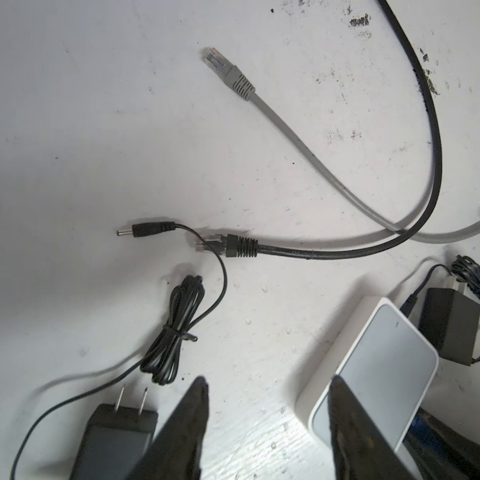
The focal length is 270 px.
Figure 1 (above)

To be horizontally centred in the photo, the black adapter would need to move left.
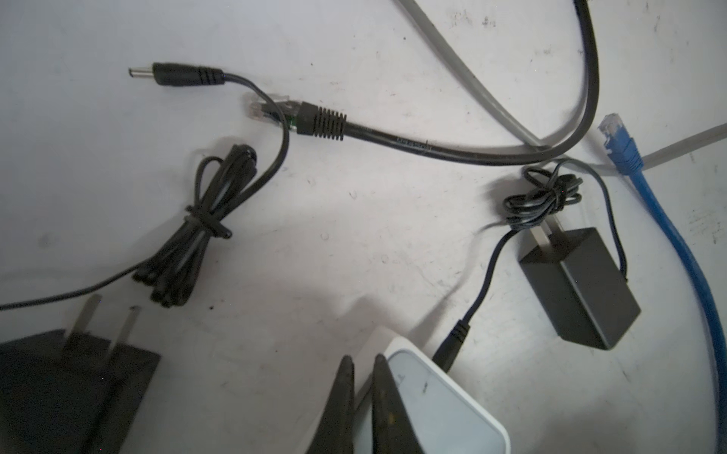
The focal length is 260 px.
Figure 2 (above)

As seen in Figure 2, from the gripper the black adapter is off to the right.
